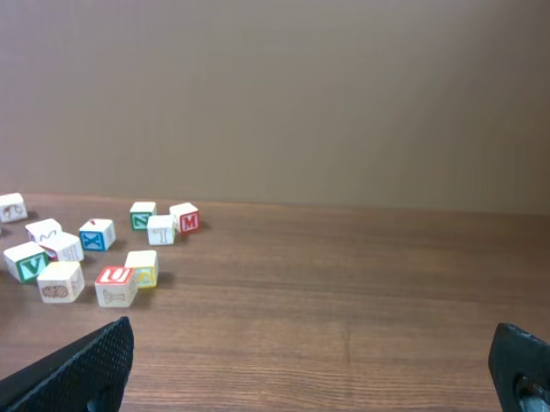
Q1. Which half of the picture would contain the green-lettered cube at (25, 258), left or right, after a flip that keeps the top and bottom edges where they are?
A1. right

Q2. To get the green-lettered cube at (25, 258) out of the picture by the longest sideways route, do I slide it left or right?
A2. right

